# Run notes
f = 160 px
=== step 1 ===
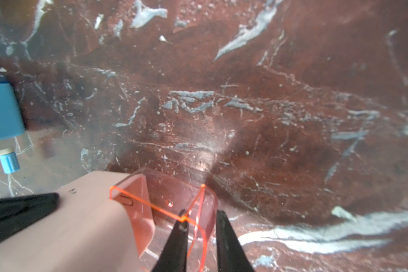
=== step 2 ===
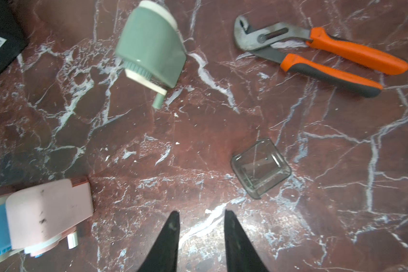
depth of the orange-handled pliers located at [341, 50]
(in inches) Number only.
7.8
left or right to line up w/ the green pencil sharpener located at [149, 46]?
left
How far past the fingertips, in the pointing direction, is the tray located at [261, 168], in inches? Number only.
4.4
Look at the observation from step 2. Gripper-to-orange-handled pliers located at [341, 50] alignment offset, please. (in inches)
right by 6.7 and up by 3.0
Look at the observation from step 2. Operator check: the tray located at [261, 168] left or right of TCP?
right
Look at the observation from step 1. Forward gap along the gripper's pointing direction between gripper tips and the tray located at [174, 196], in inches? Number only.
0.8
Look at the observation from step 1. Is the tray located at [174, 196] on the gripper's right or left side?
left
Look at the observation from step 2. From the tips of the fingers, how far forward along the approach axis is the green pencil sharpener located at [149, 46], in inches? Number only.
5.1
